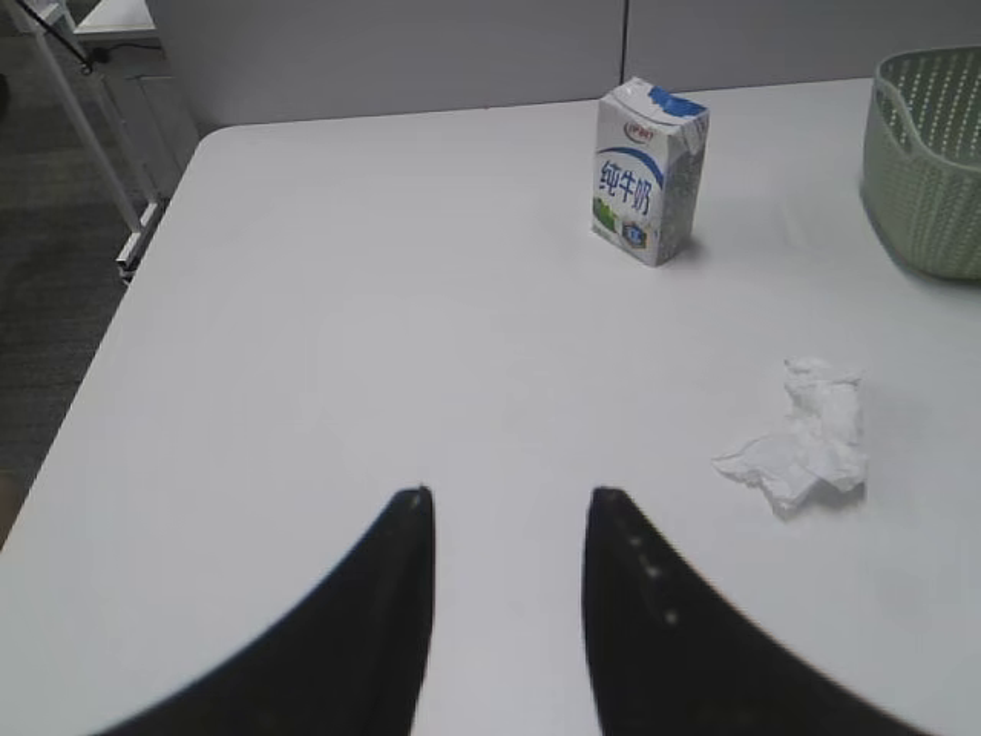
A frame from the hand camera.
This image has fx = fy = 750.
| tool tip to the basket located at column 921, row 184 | 16.2 in |
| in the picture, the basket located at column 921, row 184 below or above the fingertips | above |
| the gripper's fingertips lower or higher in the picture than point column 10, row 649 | higher |
